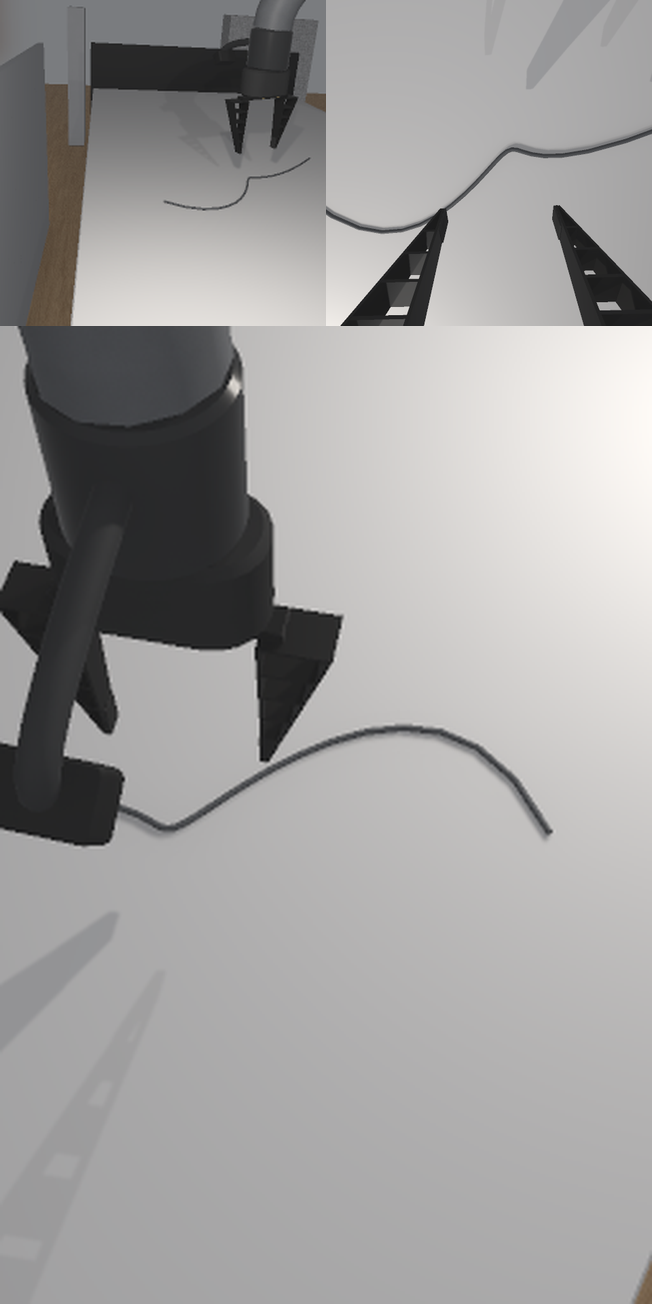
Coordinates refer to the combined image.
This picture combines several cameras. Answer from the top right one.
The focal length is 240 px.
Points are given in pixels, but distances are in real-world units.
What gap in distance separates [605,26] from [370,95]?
198 mm

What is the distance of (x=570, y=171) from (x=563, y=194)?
0.094 ft

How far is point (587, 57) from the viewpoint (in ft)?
0.64

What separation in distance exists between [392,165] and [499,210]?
12.1 centimetres

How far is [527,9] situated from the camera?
0.592ft

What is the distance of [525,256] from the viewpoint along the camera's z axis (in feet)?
0.99

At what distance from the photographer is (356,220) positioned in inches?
10.78

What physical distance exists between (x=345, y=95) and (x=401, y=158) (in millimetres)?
71

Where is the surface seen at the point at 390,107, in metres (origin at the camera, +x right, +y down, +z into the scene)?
(-0.086, -0.048, 0.215)

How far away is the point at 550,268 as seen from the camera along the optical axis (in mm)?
312

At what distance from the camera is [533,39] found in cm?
19.0

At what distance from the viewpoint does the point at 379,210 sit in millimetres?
268

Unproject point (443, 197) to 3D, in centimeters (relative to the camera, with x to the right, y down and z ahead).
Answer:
(-4.8, 3.7, 25.9)

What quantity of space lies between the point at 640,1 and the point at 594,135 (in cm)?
10.7

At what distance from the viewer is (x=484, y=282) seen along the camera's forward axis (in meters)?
0.32

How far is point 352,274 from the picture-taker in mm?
315

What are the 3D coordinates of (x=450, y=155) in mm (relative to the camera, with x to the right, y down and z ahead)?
(-37, -7, 236)
